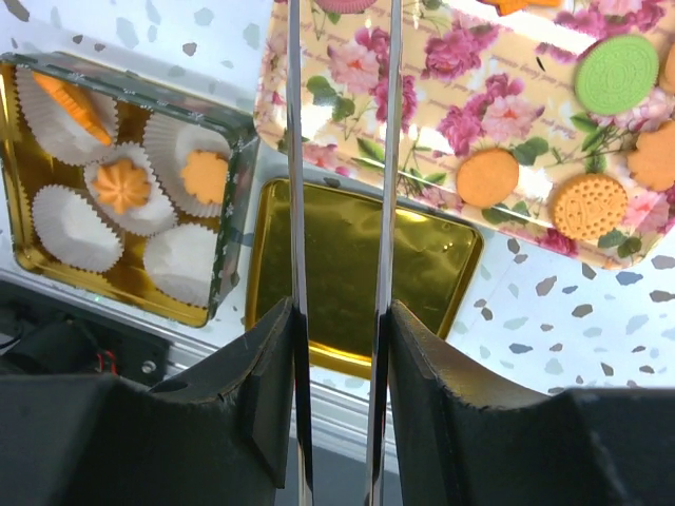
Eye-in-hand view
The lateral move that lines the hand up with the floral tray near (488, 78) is nine centimetres to the right.
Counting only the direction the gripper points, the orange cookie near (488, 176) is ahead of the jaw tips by fifteen centimetres.
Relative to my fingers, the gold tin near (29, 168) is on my left.
